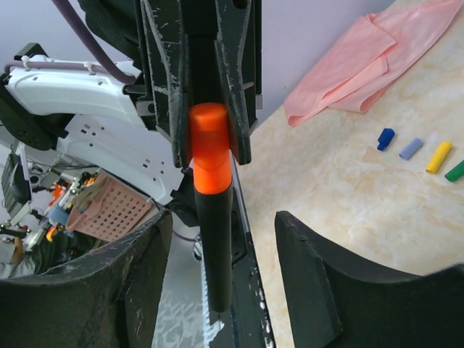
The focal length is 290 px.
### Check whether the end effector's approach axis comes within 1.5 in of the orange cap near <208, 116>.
No

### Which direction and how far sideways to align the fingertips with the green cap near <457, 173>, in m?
Something like 0.255 m right.

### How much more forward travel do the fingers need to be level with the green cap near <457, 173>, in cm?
Approx. 12.2 cm.

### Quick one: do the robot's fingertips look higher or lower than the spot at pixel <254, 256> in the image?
The robot's fingertips are higher in the image.

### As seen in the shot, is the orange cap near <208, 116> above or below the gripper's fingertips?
The orange cap near <208, 116> appears above the gripper's fingertips in the shot.

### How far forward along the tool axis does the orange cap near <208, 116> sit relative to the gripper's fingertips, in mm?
Close to 5 mm.

